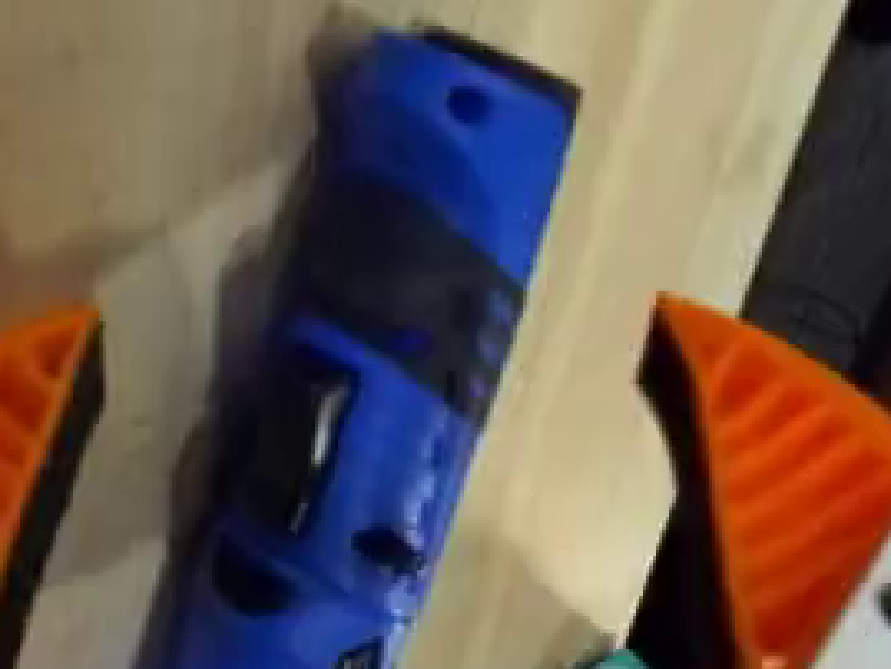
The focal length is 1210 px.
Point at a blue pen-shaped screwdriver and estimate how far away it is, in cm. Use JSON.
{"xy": [362, 425], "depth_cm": 20.6}
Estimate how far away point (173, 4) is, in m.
0.178
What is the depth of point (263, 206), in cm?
21.0
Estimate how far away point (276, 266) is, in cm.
22.1
